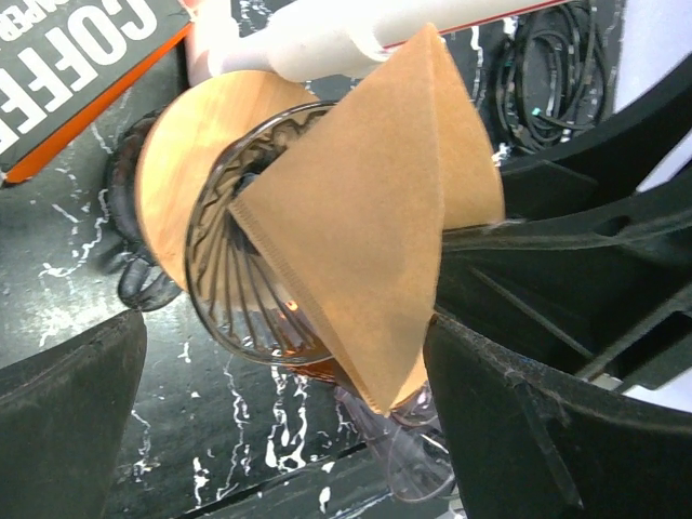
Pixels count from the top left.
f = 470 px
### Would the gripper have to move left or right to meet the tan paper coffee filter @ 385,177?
right

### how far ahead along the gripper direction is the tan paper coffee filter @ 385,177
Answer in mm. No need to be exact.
roughly 26 millimeters

